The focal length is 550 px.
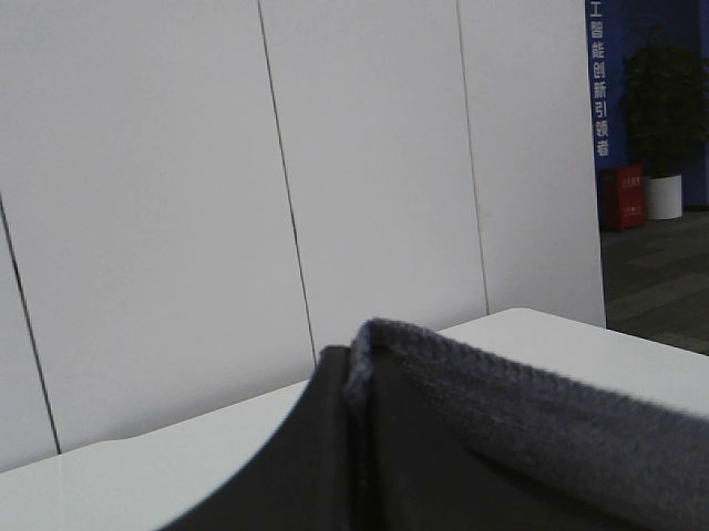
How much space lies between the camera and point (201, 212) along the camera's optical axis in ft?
2.863

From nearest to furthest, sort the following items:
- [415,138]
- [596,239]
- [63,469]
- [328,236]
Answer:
[63,469] → [328,236] → [415,138] → [596,239]

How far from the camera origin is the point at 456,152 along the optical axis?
108.7 cm

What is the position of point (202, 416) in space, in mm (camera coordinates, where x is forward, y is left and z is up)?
(844, 231, -270)

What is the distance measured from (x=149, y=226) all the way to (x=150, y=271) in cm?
7.0

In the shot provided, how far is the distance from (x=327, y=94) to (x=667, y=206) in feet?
17.193

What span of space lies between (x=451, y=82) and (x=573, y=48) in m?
0.339

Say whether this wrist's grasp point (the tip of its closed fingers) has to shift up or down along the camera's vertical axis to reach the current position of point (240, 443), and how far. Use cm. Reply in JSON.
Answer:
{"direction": "down", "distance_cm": 24.2}

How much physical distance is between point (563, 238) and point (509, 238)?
0.162 m

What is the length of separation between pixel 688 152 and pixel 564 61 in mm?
4954

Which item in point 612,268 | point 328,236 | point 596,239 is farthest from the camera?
point 612,268

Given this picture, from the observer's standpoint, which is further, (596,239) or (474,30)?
(596,239)

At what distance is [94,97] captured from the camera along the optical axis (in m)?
0.792

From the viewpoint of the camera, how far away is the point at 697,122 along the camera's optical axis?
515.4 cm

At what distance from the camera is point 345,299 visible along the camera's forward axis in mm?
1001

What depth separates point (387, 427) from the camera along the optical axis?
0.274ft

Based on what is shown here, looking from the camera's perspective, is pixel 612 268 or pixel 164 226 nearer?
pixel 164 226

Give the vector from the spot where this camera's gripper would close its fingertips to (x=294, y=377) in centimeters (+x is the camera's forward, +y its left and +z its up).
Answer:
(84.7, 10.3, -21.0)

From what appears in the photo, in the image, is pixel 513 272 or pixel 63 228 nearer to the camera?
pixel 63 228

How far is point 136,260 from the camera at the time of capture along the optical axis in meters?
0.838

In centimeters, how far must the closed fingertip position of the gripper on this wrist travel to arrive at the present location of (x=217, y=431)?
73.4

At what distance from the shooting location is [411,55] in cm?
101.9

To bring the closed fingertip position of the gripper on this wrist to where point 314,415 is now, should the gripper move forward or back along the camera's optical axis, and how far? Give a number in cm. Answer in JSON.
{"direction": "back", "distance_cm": 3.4}

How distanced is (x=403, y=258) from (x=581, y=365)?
36.8 cm

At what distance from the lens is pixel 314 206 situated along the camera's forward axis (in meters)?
0.957

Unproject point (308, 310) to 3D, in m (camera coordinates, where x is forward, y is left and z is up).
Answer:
(0.972, 0.078, -0.123)

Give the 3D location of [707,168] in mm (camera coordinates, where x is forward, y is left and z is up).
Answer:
(5368, -3452, 707)
